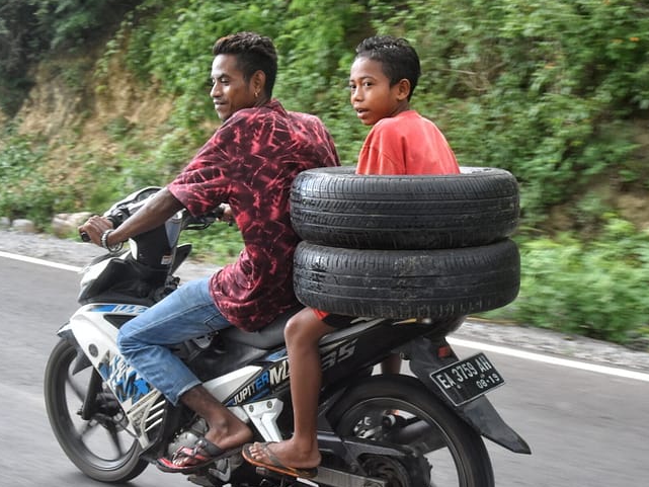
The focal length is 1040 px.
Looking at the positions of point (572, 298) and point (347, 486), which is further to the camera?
point (572, 298)

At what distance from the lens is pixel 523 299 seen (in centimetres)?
759

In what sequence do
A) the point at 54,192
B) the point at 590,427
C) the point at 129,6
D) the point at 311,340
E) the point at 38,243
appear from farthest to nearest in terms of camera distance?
the point at 129,6 > the point at 54,192 > the point at 38,243 > the point at 590,427 > the point at 311,340

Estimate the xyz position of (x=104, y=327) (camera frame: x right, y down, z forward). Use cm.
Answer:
(-90, 34, 429)

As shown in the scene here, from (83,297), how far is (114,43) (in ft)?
38.6

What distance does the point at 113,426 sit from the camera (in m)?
4.63

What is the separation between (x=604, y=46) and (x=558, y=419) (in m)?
5.28

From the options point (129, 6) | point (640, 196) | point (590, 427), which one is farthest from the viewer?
point (129, 6)

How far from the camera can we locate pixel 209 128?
13416mm

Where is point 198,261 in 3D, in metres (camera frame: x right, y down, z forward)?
(-1.20, 0.18, 10.02)

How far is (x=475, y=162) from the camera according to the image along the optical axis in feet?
33.0

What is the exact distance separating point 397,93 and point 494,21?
7.28m

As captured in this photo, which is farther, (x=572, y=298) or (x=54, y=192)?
(x=54, y=192)

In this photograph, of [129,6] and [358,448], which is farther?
[129,6]

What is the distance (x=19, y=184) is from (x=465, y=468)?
12253mm

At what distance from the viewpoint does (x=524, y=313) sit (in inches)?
295

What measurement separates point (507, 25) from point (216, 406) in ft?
23.5

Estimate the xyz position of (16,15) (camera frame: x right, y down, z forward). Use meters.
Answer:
(-4.87, -3.61, 16.84)

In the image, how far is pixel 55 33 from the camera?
16.6 meters

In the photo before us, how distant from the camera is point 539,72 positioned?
9993 millimetres

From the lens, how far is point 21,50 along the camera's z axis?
17060mm

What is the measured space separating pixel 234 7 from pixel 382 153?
10726 millimetres

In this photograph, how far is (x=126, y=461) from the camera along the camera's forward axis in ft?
14.8
